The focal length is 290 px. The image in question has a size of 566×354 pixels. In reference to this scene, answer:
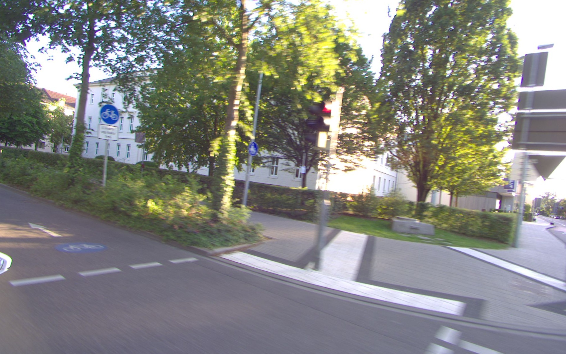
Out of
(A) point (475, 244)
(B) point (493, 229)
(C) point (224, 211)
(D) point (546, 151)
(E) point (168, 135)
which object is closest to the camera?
(C) point (224, 211)

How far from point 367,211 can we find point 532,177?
7126 millimetres

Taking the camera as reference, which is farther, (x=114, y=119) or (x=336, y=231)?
(x=336, y=231)

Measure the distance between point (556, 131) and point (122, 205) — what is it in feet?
37.2

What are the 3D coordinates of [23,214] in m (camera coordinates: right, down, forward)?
(-6.57, 0.70, 7.34)

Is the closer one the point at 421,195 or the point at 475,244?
the point at 475,244

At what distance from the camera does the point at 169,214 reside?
22.0 feet

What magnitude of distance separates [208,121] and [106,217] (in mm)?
13625

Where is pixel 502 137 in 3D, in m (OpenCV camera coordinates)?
(11.96, -2.53, 15.92)

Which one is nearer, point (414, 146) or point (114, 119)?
point (114, 119)

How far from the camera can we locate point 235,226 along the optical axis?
685 centimetres

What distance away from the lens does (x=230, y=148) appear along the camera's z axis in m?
6.84

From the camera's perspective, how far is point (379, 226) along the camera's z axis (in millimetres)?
12445

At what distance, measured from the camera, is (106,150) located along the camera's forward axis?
47.1m

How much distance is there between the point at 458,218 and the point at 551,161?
722 centimetres

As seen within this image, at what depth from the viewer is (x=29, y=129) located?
129 feet

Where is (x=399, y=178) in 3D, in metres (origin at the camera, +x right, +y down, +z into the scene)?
(21.72, -1.10, 55.04)

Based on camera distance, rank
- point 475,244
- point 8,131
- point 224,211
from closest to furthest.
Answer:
point 224,211, point 475,244, point 8,131

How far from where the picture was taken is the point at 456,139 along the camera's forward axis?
1665cm

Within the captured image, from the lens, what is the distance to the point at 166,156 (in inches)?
723

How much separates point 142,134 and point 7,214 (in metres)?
9.80

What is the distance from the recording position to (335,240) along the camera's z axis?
867 cm

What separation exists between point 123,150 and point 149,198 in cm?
3951
